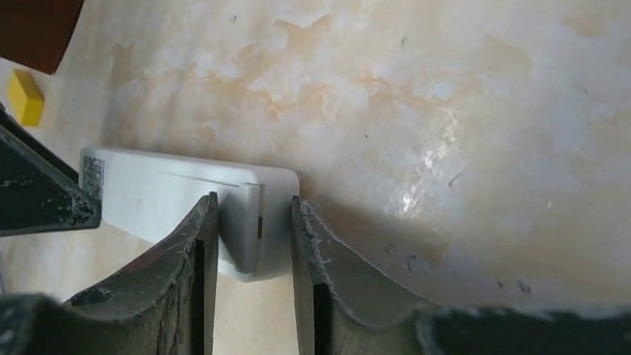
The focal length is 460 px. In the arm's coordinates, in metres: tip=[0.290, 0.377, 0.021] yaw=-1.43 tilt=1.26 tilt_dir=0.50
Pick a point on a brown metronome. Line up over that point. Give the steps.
Brown metronome: at (6, 0)
Where the gripper would land: (257, 206)
Error right in the image ≈ -0.223 m
Error up in the image ≈ 0.155 m
Image right, in the arm's axes = (cos(yaw), sin(yaw)) = (cos(-1.43), sin(-1.43)) = (0.140, -0.990)
Image up, in the arm's axes = (-sin(yaw), cos(yaw)) = (0.990, 0.140)
Move = error right * image right + error up * image up = -0.223 * (0.140, -0.990) + 0.155 * (0.990, 0.140) = (0.122, 0.242) m
Target = tip + move = (0.290, 0.377) + (0.122, 0.242) = (0.412, 0.619) m
Distance to move = sqrt(0.122^2 + 0.242^2) = 0.271 m
Already lined up (within 0.02 m)? 0.271 >= 0.02, so no
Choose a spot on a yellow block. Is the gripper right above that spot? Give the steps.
Yellow block: at (25, 96)
Where the gripper would land: (257, 206)
Error right in the image ≈ -0.292 m
Error up in the image ≈ 0.110 m
Image right, in the arm's axes = (cos(yaw), sin(yaw)) = (cos(-1.43), sin(-1.43)) = (0.140, -0.990)
Image up, in the arm's axes = (-sin(yaw), cos(yaw)) = (0.990, 0.140)
Move = error right * image right + error up * image up = -0.292 * (0.140, -0.990) + 0.110 * (0.990, 0.140) = (0.068, 0.304) m
Target = tip + move = (0.290, 0.377) + (0.068, 0.304) = (0.358, 0.681) m
Distance to move = sqrt(0.068^2 + 0.304^2) = 0.312 m
Lined up (within 0.02 m)? 0.312 >= 0.02, so no
